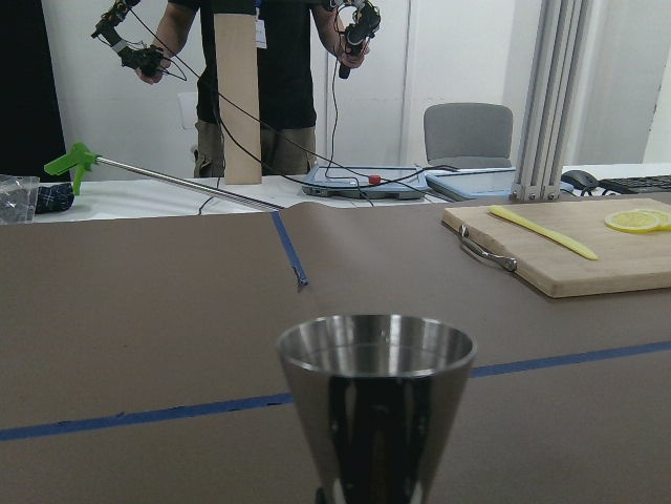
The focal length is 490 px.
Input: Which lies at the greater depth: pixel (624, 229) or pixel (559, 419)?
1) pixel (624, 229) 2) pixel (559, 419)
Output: 1
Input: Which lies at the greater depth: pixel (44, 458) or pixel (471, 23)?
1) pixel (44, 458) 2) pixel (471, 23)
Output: 2
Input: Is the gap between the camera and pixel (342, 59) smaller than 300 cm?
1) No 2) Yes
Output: 2
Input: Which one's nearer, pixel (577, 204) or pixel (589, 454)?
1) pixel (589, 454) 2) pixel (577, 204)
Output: 1
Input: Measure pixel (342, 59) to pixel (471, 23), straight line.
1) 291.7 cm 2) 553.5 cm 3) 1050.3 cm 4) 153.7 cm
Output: 4
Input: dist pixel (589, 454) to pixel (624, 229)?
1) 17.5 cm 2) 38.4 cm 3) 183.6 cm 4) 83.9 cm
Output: 2
